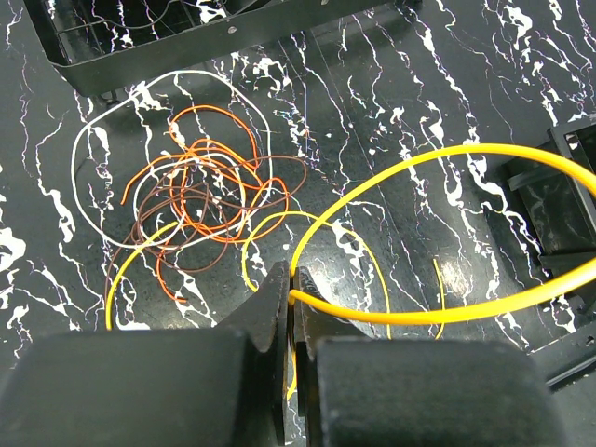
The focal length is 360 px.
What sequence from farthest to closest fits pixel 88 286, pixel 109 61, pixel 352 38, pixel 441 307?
pixel 352 38
pixel 441 307
pixel 88 286
pixel 109 61

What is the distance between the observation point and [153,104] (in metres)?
0.365

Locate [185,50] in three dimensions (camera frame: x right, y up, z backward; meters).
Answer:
(-0.105, 0.162, -0.332)

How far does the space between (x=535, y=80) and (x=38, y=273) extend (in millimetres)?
568

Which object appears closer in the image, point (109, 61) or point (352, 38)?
point (109, 61)

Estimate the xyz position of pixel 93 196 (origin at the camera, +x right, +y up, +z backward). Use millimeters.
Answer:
(-197, 29, -344)

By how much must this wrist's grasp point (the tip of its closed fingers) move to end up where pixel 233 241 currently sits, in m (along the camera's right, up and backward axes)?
(-0.062, 0.005, -0.203)

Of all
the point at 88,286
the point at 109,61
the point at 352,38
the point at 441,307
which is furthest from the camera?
the point at 352,38

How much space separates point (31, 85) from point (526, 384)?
45.6 cm

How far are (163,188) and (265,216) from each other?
103 mm

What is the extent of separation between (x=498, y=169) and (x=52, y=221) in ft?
1.511

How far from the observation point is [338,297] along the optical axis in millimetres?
105

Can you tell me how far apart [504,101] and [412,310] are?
0.264m

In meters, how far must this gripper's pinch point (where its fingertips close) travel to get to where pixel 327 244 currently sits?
0.217

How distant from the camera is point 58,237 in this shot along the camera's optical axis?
0.335 m

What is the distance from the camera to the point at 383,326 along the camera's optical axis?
0.085 meters

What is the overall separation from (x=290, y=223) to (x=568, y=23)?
1.401ft

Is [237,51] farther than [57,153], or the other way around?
[237,51]

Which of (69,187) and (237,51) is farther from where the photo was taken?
(237,51)

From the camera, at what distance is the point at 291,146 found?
0.376 metres

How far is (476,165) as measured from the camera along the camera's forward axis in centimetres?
39.7

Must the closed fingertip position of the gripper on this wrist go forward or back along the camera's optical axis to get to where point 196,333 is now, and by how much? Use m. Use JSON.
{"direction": "back", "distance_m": 0.110}

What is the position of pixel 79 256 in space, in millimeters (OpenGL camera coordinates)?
(-204, -28, -334)

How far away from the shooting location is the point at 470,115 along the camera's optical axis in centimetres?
40.6

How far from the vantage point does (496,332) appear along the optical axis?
371mm

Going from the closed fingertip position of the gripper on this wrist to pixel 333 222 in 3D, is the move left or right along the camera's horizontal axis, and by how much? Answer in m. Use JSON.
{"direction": "right", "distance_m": 0.037}

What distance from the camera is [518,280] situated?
0.382 metres
